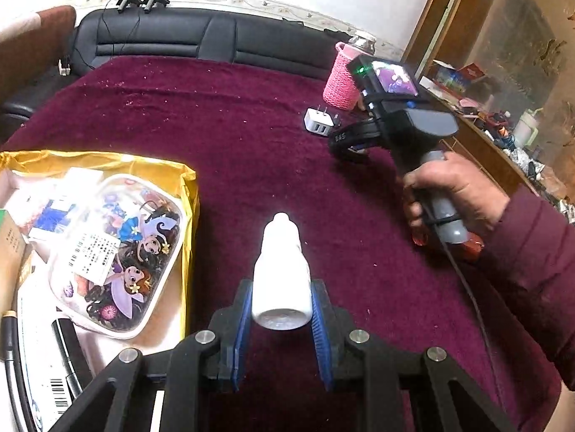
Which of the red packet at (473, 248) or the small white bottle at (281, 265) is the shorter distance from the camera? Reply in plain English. The nearer to the camera, of the red packet at (473, 248) and the small white bottle at (281, 265), is the small white bottle.
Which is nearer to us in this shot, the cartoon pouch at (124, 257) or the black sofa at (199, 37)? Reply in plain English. The cartoon pouch at (124, 257) and the black sofa at (199, 37) differ in depth, and the closer of them is the cartoon pouch.
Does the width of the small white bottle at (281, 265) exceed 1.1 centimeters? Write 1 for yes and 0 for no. 1
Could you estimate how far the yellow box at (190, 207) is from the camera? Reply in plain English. The depth of the yellow box at (190, 207) is 16.6 centimeters.
